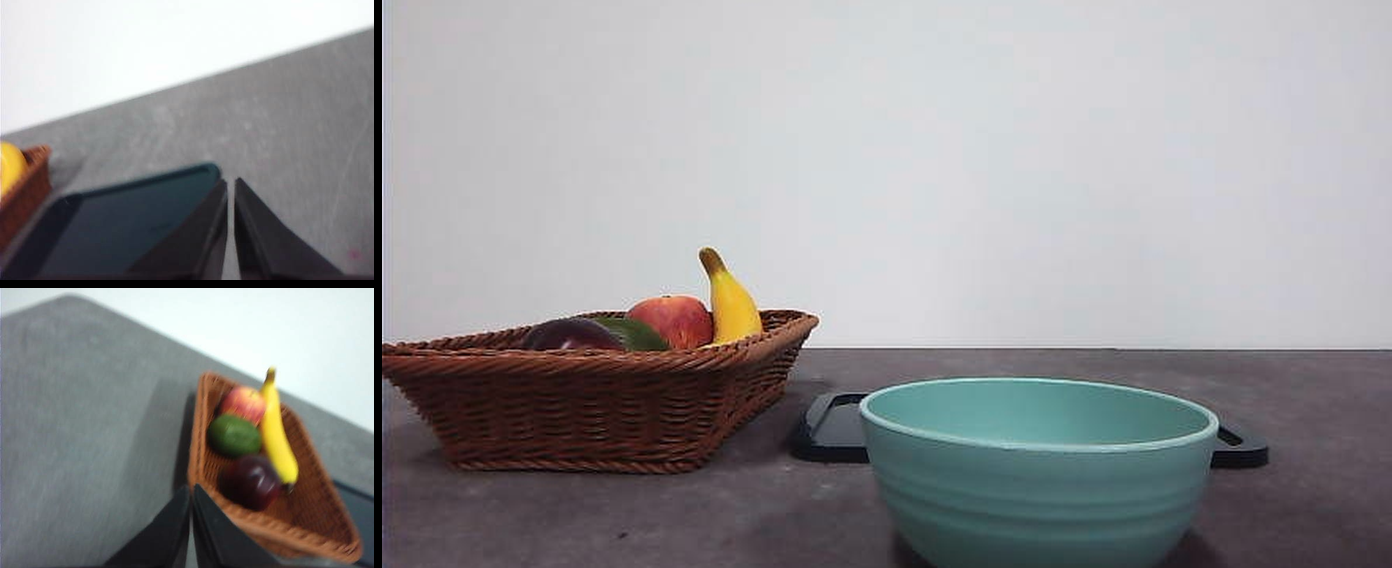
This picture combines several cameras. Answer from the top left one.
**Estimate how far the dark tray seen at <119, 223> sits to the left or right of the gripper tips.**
5.4 in to the left

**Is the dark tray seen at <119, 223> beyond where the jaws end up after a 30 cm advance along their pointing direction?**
No

